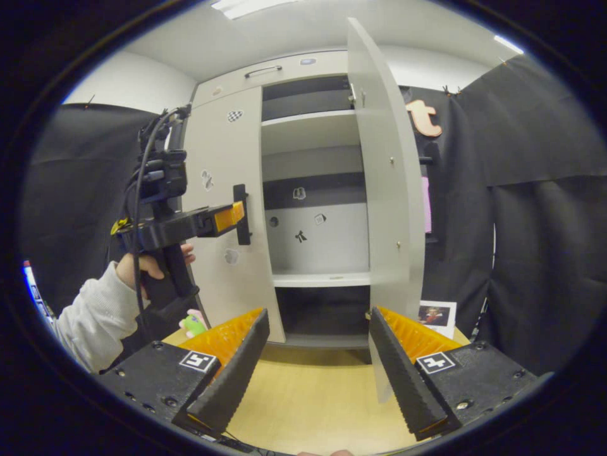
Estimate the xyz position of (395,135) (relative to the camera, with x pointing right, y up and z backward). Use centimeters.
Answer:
(8.3, 9.9, -15.7)

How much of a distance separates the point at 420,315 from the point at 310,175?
0.660 m

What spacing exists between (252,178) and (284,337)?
0.519 m

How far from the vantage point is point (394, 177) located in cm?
18.7

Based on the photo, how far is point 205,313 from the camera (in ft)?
1.785

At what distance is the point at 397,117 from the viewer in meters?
0.145

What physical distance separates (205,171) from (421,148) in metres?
0.933

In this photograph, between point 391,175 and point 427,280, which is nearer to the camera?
point 391,175

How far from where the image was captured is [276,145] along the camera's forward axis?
585 millimetres

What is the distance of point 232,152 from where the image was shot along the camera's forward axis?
444mm

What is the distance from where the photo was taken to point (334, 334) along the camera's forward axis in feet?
1.897

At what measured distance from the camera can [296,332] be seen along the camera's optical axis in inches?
23.69

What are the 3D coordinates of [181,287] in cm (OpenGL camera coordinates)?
(-14.1, -7.6, -19.4)

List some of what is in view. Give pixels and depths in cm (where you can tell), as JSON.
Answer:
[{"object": "handle", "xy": [243, 232], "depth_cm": 42.7}, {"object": "wooden floor", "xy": [317, 392]}, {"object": "pale sleeve", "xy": [93, 323]}]

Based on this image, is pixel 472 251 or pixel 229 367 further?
pixel 472 251

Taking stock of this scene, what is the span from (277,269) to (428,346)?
69.0cm

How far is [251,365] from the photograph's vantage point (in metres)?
0.092

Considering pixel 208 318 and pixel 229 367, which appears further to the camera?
pixel 208 318
